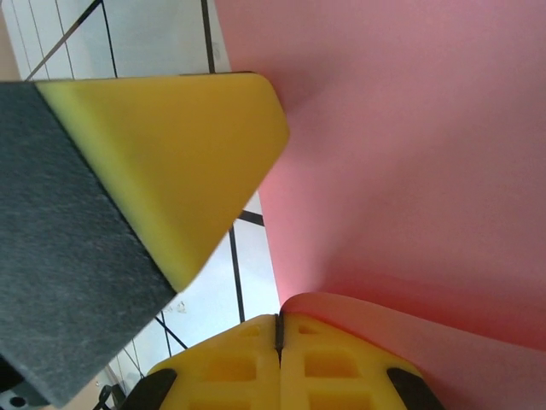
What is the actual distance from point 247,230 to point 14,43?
50.6 cm

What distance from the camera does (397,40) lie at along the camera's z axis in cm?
6.6

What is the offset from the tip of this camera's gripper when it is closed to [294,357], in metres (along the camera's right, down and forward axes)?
(0.002, -0.005, -0.026)

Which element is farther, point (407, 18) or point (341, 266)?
point (341, 266)

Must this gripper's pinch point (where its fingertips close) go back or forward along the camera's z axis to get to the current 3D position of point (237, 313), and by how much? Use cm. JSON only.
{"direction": "forward", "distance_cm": 5.1}

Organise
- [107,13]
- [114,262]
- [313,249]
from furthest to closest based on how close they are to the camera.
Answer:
[107,13] > [313,249] > [114,262]

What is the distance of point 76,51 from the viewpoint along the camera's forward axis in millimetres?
234

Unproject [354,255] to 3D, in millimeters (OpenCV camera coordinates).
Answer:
(21, 12, 87)

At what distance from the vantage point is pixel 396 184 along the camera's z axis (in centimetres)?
7.4

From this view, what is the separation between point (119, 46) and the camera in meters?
0.173

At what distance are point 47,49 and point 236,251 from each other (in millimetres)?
302

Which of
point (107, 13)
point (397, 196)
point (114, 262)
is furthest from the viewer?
point (107, 13)

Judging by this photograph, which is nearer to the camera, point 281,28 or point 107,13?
point 281,28

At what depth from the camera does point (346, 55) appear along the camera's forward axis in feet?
0.246

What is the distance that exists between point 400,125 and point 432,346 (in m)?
0.045

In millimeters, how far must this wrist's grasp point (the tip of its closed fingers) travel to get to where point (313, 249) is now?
25

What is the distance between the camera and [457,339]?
6.4cm

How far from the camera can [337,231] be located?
0.090 metres

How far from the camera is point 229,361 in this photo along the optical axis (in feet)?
0.234

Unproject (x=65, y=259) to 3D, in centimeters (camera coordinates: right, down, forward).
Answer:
(-3.0, 0.7, 4.8)

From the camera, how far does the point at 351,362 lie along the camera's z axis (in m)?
0.068

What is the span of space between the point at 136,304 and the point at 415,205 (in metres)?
0.057

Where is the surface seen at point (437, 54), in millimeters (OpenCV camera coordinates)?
(30, -28, 61)

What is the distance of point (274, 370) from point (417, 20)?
0.232 ft

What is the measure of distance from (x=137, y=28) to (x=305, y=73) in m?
0.108

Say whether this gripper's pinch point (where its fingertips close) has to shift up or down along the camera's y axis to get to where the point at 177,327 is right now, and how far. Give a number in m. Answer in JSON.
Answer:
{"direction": "down", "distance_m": 0.040}

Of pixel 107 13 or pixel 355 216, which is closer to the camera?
pixel 355 216
